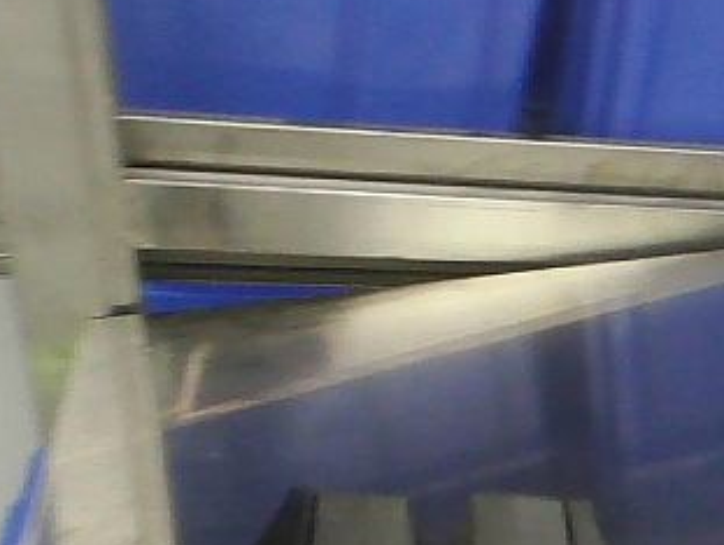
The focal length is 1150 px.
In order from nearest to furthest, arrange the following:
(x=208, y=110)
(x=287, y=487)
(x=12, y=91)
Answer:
(x=287, y=487) < (x=12, y=91) < (x=208, y=110)

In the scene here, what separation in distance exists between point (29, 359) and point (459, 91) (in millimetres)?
322

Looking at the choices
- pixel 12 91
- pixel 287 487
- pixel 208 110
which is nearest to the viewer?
pixel 287 487

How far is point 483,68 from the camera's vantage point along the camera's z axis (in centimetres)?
76.0

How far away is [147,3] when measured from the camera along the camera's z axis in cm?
70.4

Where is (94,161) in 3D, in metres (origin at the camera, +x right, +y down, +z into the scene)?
(-0.139, -0.057, 0.605)

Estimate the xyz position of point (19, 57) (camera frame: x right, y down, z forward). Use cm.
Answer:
(-16.9, -10.6, 58.3)

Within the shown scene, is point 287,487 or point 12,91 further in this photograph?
point 12,91

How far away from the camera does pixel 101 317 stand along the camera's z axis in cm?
62.9

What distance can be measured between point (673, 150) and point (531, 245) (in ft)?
0.408

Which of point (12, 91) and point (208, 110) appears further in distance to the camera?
point (208, 110)

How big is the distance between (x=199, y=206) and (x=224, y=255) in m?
0.033

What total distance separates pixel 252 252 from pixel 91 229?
8.8cm

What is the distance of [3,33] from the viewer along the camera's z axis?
1.895ft

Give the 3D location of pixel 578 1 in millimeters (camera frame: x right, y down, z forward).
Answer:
(145, -182, 776)

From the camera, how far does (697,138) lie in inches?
30.39

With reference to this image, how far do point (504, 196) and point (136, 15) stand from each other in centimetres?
24.6

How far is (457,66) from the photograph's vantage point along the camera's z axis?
0.757m

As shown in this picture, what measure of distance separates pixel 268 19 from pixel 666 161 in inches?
10.45

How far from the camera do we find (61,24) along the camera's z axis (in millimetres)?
581

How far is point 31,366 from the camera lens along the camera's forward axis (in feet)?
2.131

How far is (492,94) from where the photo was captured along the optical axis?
0.767m
